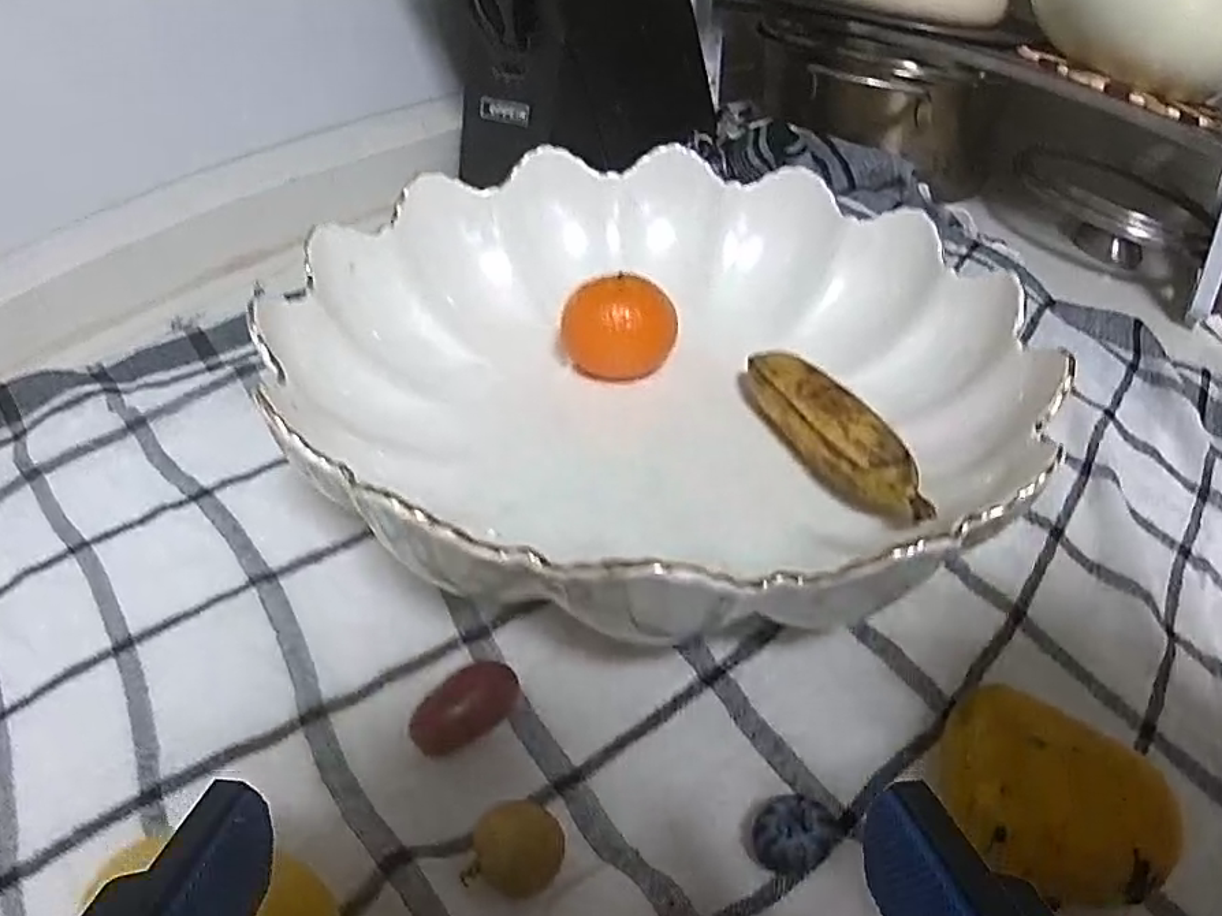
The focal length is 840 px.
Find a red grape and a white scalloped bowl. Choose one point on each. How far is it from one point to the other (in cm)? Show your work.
Red grape: at (462, 708), depth: about 22.3 cm
White scalloped bowl: at (920, 275), depth: about 33.0 cm
Gap across the image: about 24.6 cm
Depth gap = 33.0 - 22.3 = 10.7 cm
Total distance = sqrt(gap across the image^2 + depth gap^2) = sqrt(24.6^2 + 10.7^2) = 26.8 cm
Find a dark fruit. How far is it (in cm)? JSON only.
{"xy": [783, 831], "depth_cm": 19.5}
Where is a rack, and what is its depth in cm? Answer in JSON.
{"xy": [1003, 56], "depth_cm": 41.4}
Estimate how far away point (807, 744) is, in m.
0.227
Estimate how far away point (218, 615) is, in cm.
26.5
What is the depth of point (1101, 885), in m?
0.163
